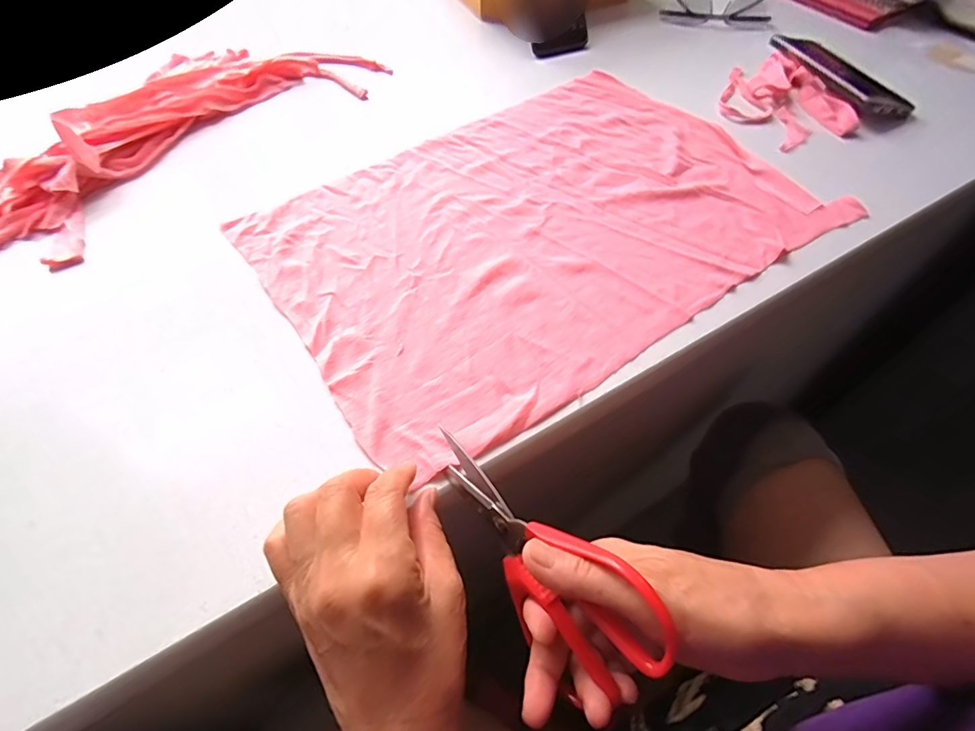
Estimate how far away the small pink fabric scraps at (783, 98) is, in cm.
52.7
